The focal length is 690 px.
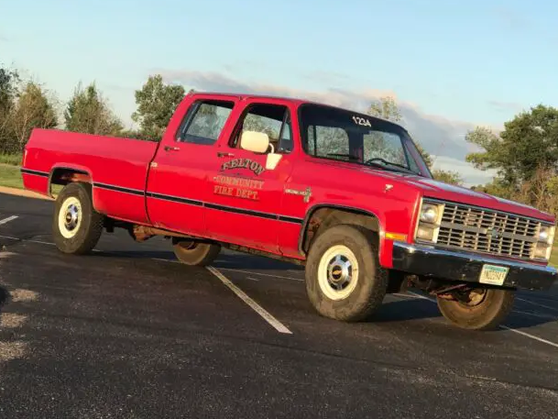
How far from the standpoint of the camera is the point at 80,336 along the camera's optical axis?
4735 mm

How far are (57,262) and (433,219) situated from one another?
4.52 meters

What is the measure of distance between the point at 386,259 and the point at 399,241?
20 centimetres

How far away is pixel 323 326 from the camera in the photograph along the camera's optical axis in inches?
238

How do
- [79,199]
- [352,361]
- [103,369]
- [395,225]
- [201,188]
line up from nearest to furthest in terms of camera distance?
[103,369], [352,361], [395,225], [201,188], [79,199]

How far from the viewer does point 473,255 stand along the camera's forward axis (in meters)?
6.21

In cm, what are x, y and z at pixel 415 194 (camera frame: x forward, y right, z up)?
(596, 118, 13)

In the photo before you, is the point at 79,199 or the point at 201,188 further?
the point at 79,199

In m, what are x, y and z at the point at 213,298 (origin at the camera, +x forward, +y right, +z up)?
(6.97, -0.66, -0.90)

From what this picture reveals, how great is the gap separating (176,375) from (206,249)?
17.8 feet

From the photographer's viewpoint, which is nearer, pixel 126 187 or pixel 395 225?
pixel 395 225

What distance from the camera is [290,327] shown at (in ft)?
19.1

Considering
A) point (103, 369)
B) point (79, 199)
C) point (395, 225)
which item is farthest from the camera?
point (79, 199)

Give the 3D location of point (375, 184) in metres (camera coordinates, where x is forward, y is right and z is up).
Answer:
(6.20, 0.86, 0.22)

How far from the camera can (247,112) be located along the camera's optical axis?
773cm

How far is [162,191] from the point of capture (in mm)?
7898

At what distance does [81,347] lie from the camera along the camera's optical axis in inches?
174

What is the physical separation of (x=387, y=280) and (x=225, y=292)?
2041 mm

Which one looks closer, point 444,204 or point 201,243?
point 444,204

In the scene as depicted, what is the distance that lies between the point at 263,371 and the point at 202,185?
3.50 meters

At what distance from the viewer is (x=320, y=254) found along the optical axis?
6.53 meters

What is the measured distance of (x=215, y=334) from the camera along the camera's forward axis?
17.2 ft

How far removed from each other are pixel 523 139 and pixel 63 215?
60480 mm
